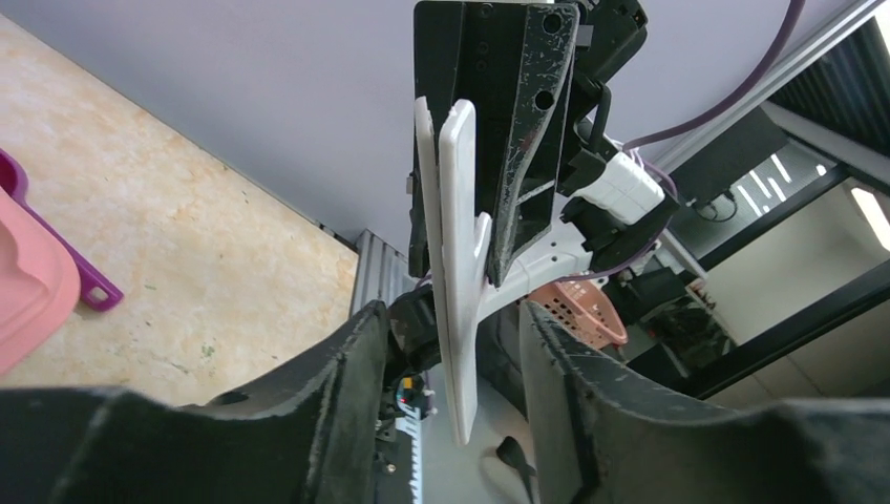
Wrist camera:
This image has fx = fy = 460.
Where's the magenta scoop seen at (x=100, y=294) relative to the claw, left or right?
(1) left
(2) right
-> 1
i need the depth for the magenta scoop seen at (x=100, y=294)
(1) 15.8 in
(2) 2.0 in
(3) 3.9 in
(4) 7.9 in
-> 1
